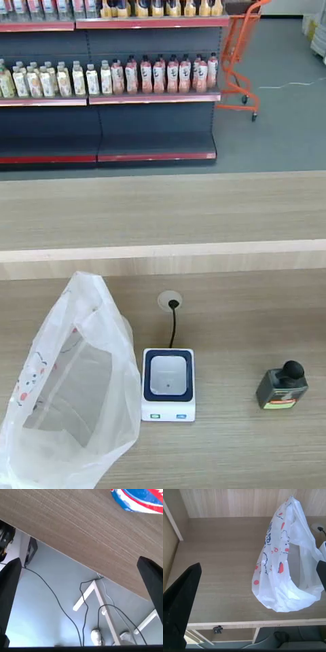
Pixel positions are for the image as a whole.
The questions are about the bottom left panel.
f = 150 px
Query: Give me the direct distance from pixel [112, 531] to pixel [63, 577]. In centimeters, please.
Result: Approximately 96.1 cm.
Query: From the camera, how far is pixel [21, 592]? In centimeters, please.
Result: Around 126.8 cm.
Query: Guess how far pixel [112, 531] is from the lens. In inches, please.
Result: Somewhere near 12.4 in.
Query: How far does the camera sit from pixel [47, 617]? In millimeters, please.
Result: Maybe 1445 mm.
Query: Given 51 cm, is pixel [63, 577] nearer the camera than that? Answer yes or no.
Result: no
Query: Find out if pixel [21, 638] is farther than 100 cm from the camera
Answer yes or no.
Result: yes
